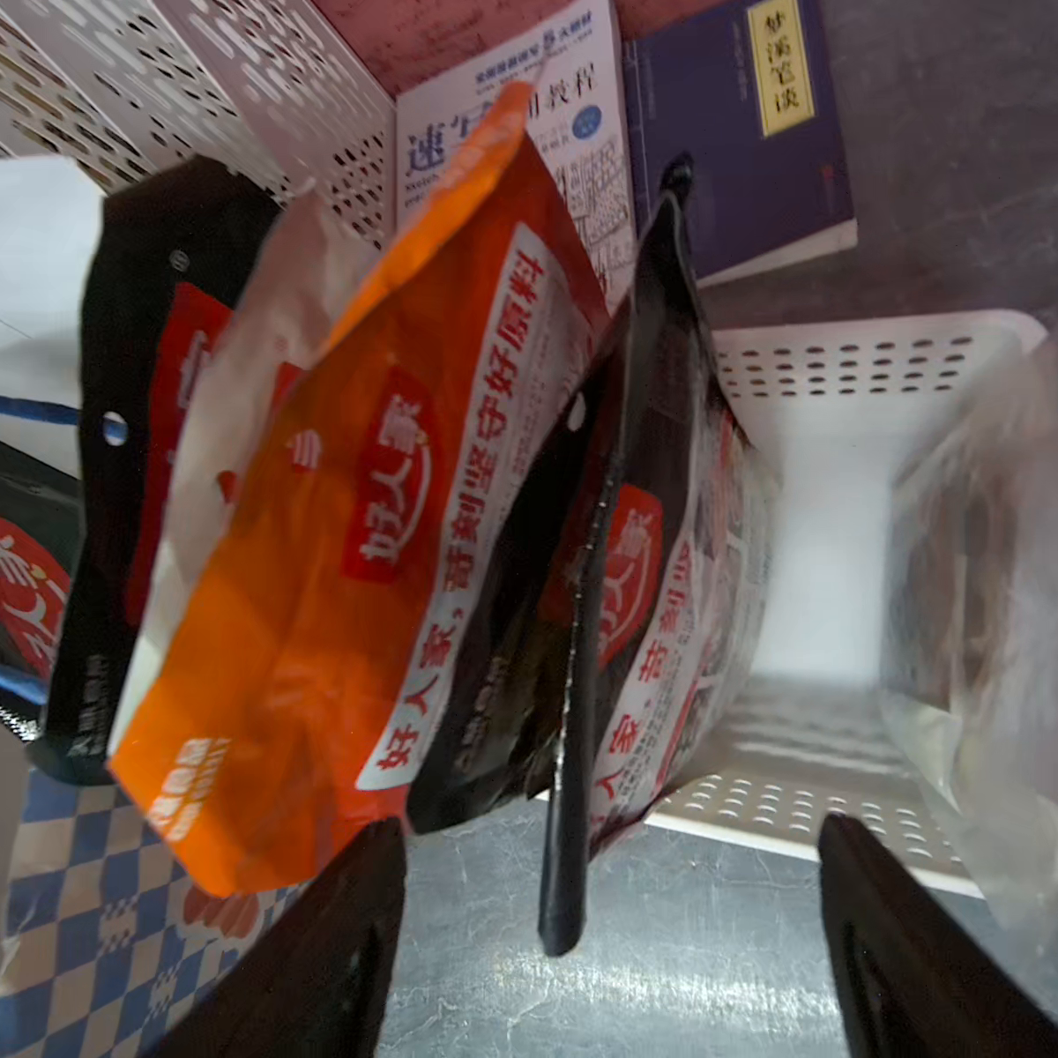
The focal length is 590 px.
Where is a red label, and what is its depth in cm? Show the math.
Location: (398, 472)
Endpoints: (371, 581), (421, 385)
Apparent span = √((421 - 371)² + (581 - 385)²) = 202 px
Real span ≈ 4.6 cm
Distance from the camera = focal length · real span / apparent span = 590 · 4.6 / 202 = 13.4 cm
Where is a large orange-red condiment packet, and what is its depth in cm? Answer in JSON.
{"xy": [269, 751], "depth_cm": 13.1}
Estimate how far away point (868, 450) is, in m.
0.326
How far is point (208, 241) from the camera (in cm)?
19.4
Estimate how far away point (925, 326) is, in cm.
25.2
